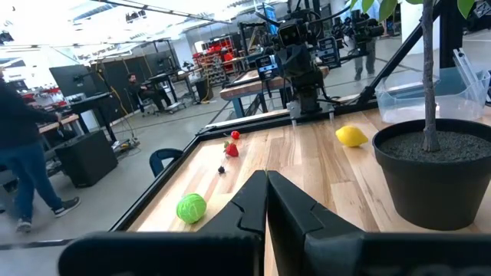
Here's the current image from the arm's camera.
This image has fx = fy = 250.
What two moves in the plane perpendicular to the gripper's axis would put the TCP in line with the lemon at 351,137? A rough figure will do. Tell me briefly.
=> Shift 8 inches to the right and 4 inches down.
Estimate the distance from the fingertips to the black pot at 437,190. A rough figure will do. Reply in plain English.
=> Distance from the fingertips to the black pot at 437,190: 9 inches.
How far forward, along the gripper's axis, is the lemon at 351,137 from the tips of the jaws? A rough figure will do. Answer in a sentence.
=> Only counting the approach direction, the lemon at 351,137 is forward of the fingertip plane by 15 inches.
